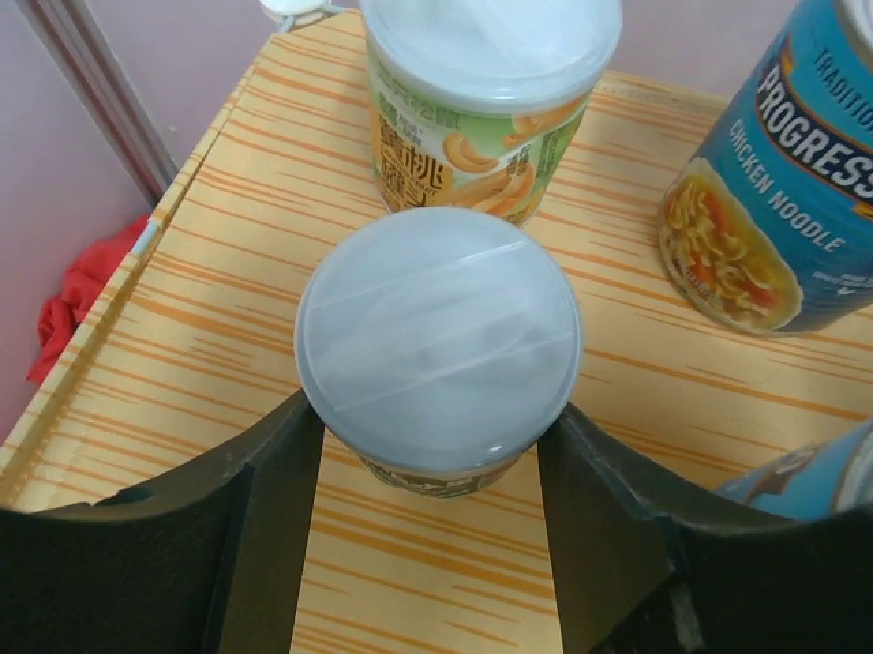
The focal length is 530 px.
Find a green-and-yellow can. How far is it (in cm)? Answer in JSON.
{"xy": [478, 109], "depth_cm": 14.5}
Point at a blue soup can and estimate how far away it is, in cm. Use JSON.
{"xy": [778, 177], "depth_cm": 14.7}
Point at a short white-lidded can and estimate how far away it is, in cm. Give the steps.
Location: (437, 341)
Endpoints: (341, 443), (535, 241)
Size in the image = sqrt((535 - 341)^2 + (443 - 241)^2) = 280 px
Physical size: about 6.2 cm
Distance from the camera = focal length * physical size / size in the image = 530 * 6.2 / 280 = 11.7 cm
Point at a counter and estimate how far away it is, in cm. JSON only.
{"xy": [655, 409], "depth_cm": 18.8}
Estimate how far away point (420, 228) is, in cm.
12.5
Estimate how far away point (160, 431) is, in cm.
17.2
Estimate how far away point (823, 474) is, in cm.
8.6
